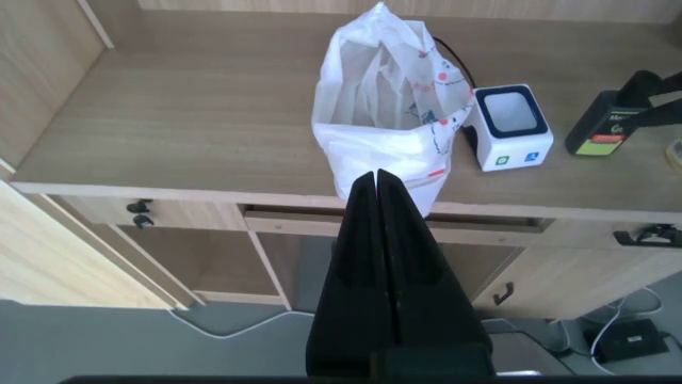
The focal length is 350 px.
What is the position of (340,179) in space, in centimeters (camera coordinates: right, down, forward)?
(0.1, -1.9, 38.7)

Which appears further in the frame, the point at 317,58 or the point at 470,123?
the point at 317,58

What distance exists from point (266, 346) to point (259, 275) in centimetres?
18.0

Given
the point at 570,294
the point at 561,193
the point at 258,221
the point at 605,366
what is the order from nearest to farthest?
the point at 561,193, the point at 258,221, the point at 570,294, the point at 605,366

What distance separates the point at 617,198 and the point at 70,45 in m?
0.775

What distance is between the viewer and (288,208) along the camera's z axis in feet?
1.651

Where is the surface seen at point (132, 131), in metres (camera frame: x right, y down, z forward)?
(-0.285, -0.090, 0.480)

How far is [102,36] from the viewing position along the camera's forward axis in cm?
56.8

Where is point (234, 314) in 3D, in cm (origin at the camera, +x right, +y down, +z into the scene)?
(-28.3, 31.7, 94.6)

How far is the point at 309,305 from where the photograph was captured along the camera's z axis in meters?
0.972

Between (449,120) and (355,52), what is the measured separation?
23.0 centimetres

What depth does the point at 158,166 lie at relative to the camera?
448mm

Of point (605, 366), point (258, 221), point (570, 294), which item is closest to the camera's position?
point (258, 221)

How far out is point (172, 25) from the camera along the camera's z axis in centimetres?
62.5

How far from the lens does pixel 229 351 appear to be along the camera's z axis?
889 mm

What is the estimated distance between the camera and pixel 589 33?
604 mm

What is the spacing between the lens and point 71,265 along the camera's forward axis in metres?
0.652

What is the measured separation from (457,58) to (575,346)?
80.3cm

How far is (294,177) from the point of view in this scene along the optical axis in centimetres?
43.7

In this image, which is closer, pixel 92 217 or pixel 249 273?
pixel 92 217

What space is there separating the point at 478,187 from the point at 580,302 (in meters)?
0.503

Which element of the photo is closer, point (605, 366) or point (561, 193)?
point (561, 193)

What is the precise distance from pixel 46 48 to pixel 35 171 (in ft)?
0.571
